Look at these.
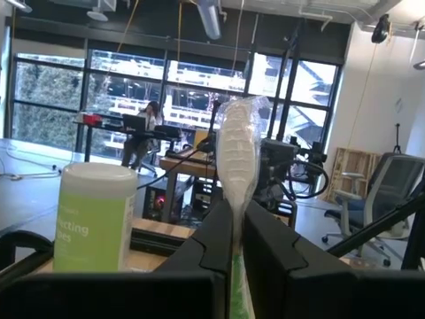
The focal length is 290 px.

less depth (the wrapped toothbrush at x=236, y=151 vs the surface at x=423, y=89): The wrapped toothbrush at x=236, y=151.
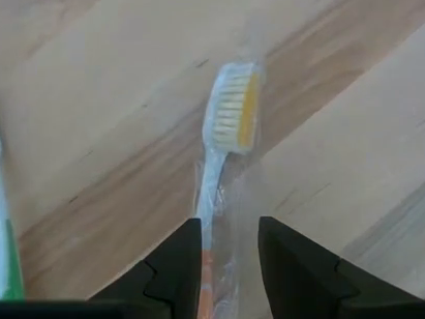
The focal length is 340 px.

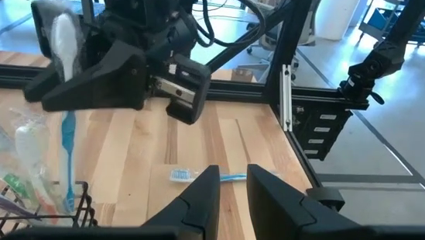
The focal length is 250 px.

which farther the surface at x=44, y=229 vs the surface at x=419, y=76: The surface at x=419, y=76.
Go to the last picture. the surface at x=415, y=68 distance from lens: 3.8 m.
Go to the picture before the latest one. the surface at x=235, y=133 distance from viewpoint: 0.1 m.
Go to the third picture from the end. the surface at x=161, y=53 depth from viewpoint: 4.3 m.
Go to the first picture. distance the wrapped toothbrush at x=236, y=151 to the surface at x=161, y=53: 4.6 m.
